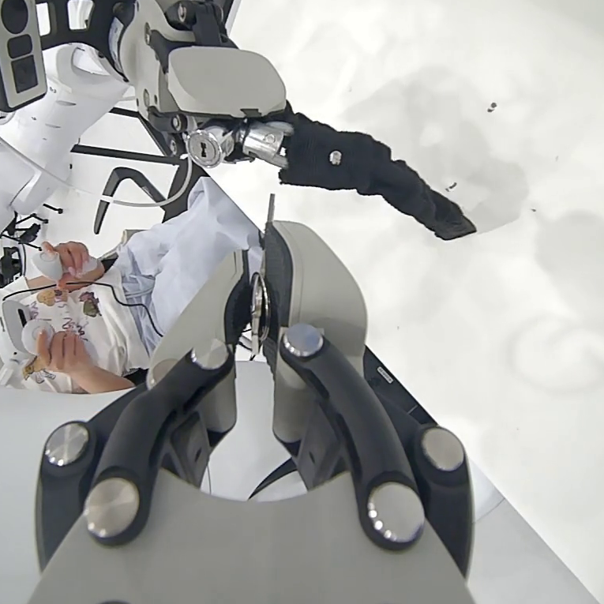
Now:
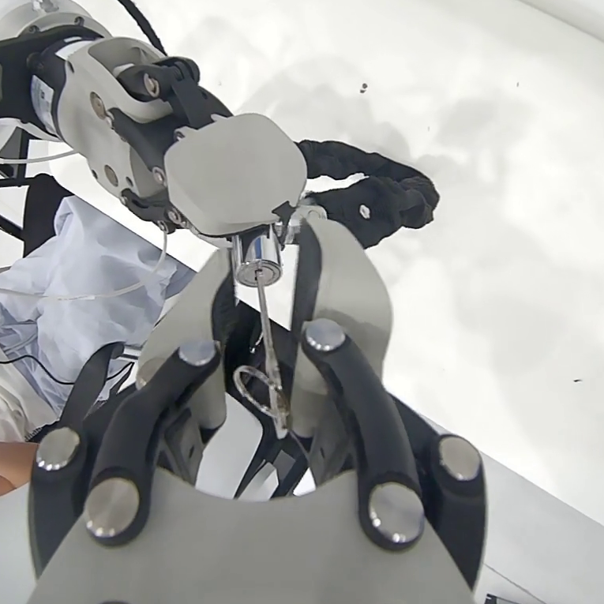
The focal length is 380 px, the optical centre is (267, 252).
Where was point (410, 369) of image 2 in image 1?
[477, 420]
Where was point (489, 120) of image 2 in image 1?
out of view
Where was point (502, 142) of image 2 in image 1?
out of view
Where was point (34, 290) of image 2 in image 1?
[159, 250]
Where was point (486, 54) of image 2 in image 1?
out of view
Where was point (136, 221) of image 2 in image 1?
[251, 207]
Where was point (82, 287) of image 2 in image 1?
[195, 256]
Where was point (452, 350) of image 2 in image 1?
[530, 414]
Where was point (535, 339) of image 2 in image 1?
out of view
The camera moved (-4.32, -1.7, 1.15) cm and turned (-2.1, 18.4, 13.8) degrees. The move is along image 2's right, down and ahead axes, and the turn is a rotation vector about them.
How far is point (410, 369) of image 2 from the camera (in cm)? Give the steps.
In image 1: (477, 420)
Lens distortion: too large to triangulate
Depth ≈ 42.0 cm
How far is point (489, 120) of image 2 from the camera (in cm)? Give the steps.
In image 1: out of view, so can't triangulate
Depth ≈ 33.3 cm
